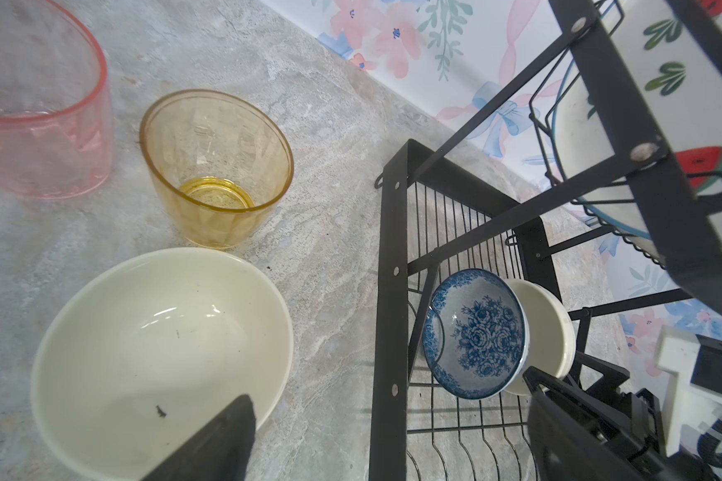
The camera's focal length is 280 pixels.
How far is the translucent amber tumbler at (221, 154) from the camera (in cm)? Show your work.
Real size ≈ 8.5 cm
Edge pixels: (160, 200), (270, 119)
Size in the image = √((270 − 160)² + (200 − 119)²) = 137 px
Distance from the camera = focal length × real size ÷ size in the image = 280 × 8.5 ÷ 137 = 17.4 cm
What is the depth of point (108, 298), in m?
0.15
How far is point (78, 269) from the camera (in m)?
0.19
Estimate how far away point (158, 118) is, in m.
0.16
